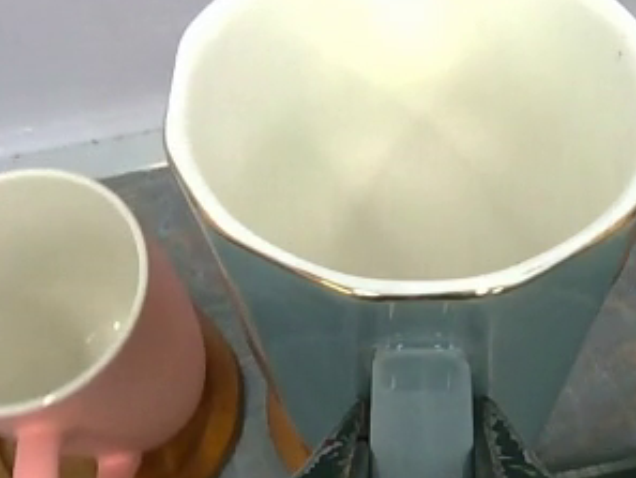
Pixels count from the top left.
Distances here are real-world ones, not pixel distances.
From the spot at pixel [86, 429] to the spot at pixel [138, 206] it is sixteen centimetres.
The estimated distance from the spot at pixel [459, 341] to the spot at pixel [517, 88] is seven centimetres.
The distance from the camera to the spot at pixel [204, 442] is thirty-four centimetres.
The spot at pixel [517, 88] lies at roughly seventeen centimetres from the camera.
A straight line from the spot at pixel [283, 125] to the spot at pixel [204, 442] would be twenty centimetres long.
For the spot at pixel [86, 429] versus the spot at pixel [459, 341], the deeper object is the spot at pixel [86, 429].
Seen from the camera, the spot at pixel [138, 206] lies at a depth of forty-one centimetres.
